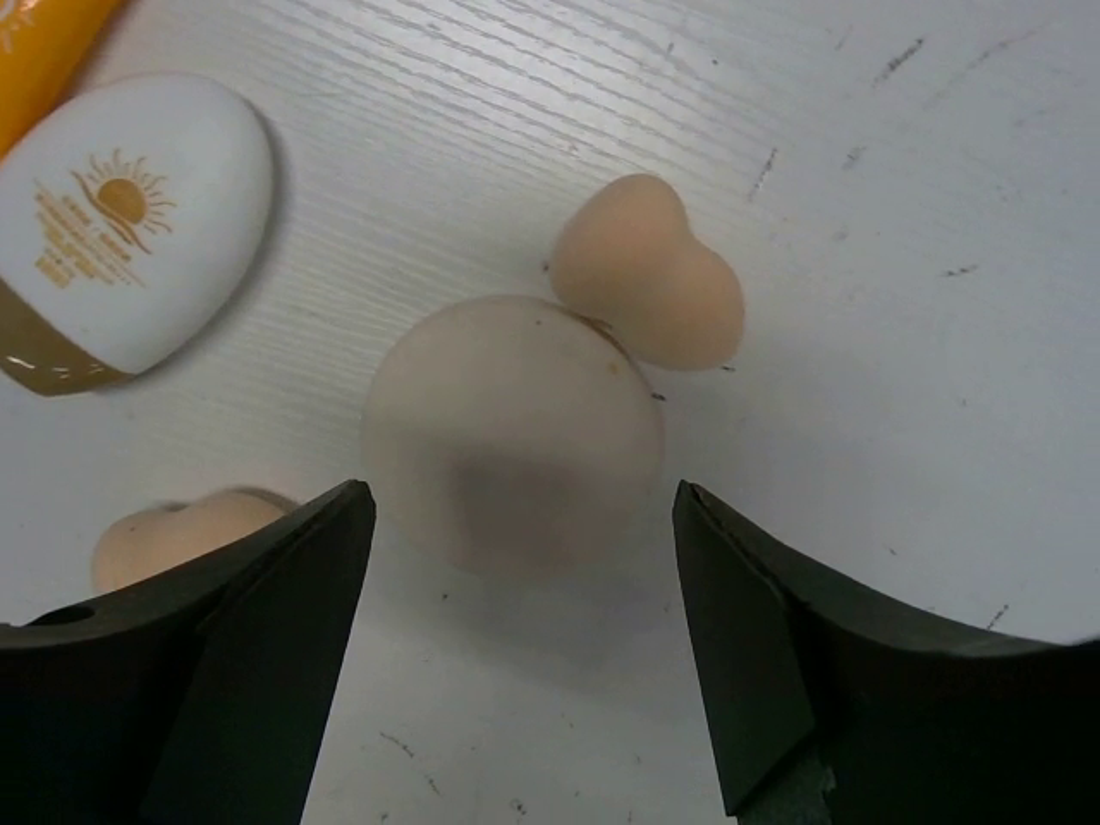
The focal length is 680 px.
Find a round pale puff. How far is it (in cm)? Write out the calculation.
Position in the image: (513, 430)
Edge pixels: (380, 366), (637, 508)
Apparent size = √((637 - 380)² + (508 - 366)²) = 294 px
Actual size ≈ 9.2 cm
Distance = focal length × actual size / apparent size = 680 × 9.2 / 294 = 21.3 cm
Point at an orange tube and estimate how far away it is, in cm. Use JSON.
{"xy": [47, 35], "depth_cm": 16.5}
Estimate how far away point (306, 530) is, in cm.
11.1
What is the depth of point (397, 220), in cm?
19.0
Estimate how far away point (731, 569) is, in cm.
10.3
